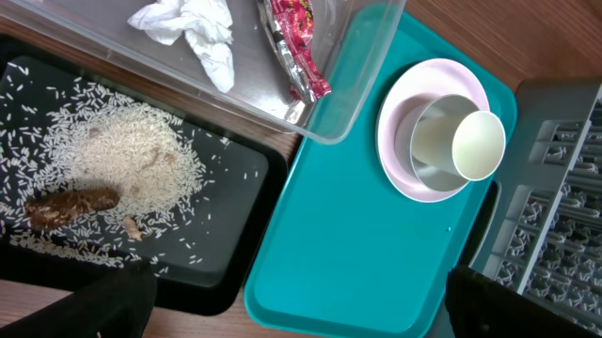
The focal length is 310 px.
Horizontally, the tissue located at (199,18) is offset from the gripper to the left.
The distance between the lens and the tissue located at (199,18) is 245 mm.
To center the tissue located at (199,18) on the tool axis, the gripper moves 82 mm left and 74 mm up.
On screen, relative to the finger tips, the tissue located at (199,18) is higher.
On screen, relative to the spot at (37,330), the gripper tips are higher.
